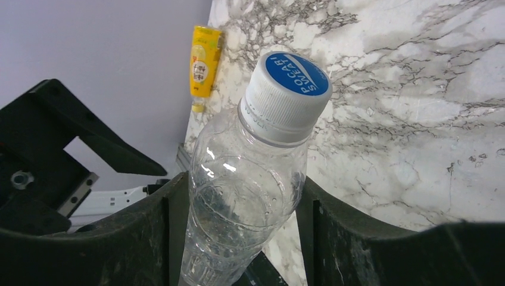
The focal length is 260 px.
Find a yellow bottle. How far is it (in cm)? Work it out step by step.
Position in the image: (207, 36)
Edge pixels: (198, 111), (209, 27)
Span in pixels = √((209 − 198)² + (111 − 27)²) = 85 px
True span ≈ 21.8 cm
Distance from the camera = focal length × true span ÷ span in pixels = 260 × 21.8 ÷ 85 = 66.7 cm
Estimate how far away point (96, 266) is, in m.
0.06
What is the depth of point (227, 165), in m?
0.12
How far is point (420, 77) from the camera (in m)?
0.25
